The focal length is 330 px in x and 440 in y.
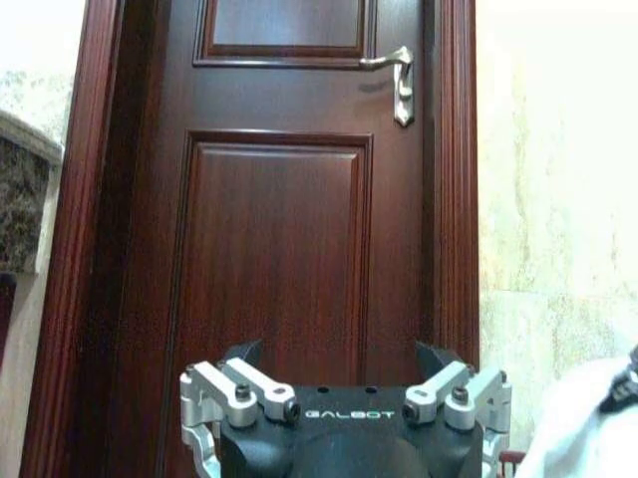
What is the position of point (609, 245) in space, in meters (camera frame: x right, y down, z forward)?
(0.522, 0.002, 0.600)

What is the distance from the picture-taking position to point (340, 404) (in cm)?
14.0

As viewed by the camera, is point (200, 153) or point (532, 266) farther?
point (200, 153)

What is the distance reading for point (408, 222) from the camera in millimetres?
727

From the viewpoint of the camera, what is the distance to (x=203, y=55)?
31.94 inches

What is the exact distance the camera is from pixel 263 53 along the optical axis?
802 millimetres

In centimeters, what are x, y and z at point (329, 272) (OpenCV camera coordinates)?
(0.7, 4.7, 72.7)

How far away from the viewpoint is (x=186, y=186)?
2.530 ft

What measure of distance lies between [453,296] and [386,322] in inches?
6.33

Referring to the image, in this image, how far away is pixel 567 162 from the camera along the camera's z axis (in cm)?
62.5

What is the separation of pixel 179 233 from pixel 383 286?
478 millimetres

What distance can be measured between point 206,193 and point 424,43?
22.71 inches

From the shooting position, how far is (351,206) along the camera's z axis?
742 millimetres

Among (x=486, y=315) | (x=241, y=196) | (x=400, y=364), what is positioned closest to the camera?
(x=486, y=315)

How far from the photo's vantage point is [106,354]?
703mm

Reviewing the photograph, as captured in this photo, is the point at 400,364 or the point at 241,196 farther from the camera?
the point at 241,196

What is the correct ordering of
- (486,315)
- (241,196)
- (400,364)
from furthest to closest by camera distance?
1. (241,196)
2. (400,364)
3. (486,315)

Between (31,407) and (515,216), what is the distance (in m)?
0.962

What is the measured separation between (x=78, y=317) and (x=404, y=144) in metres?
0.736

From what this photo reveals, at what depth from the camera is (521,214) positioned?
24.32 inches

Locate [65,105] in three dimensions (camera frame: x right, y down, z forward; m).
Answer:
(-0.562, -0.225, 0.691)

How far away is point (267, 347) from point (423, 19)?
68.2 cm
